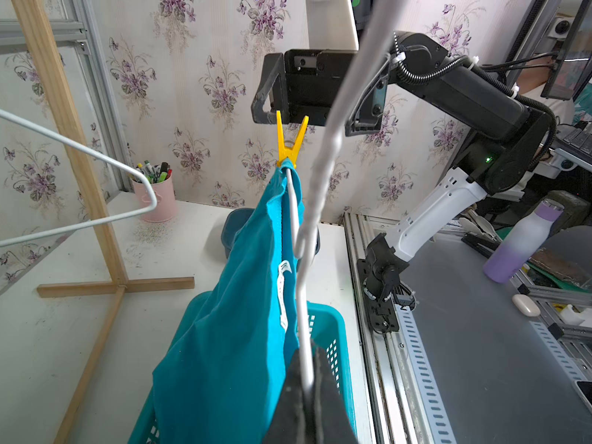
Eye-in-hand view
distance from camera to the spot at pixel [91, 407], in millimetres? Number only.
388

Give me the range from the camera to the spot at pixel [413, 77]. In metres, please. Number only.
0.300

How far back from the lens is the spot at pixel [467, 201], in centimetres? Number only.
43.3

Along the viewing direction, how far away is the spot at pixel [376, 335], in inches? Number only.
21.2

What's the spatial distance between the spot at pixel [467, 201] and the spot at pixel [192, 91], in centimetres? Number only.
71.3

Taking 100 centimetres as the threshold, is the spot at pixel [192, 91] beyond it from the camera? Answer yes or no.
no

